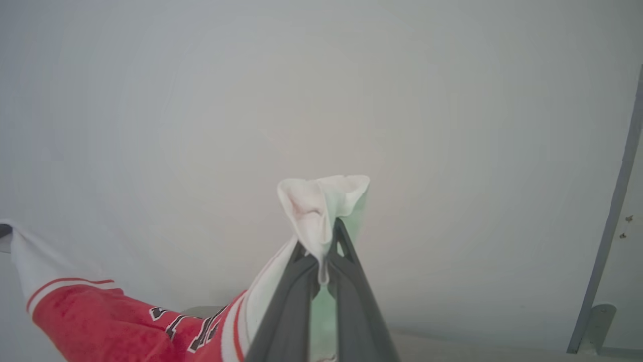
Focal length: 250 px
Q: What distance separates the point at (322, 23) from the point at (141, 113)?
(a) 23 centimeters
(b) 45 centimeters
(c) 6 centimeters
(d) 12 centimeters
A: b
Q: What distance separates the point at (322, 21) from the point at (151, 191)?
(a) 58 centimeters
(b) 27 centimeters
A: a
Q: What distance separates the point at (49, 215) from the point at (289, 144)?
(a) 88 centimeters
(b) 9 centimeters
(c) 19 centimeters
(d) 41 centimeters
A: a
